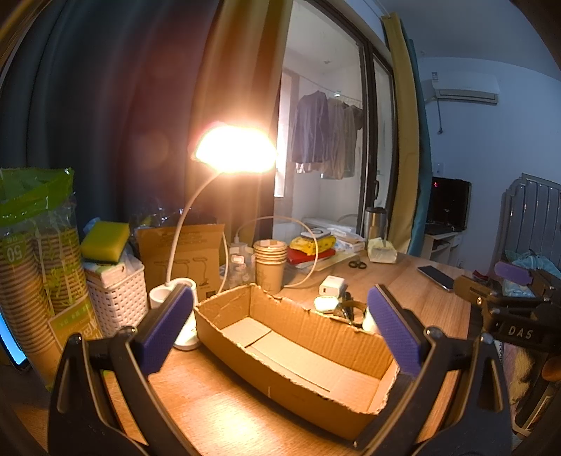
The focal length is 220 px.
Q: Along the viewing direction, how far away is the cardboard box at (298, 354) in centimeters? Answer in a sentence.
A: The cardboard box at (298, 354) sits about 27.9cm away.
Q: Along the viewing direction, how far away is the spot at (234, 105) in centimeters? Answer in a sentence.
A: The spot at (234, 105) sits about 45.3cm away.
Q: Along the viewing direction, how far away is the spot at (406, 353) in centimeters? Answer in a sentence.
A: The spot at (406, 353) sits about 6.5cm away.
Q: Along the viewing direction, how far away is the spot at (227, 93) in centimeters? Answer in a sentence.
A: The spot at (227, 93) sits about 43.5cm away.
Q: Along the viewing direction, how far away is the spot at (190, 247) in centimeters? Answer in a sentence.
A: The spot at (190, 247) sits about 36.3cm away.
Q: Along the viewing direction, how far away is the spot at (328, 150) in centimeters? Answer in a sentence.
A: The spot at (328, 150) sits about 170.0cm away.
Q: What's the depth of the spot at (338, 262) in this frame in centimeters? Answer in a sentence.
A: The spot at (338, 262) sits about 66.1cm away.
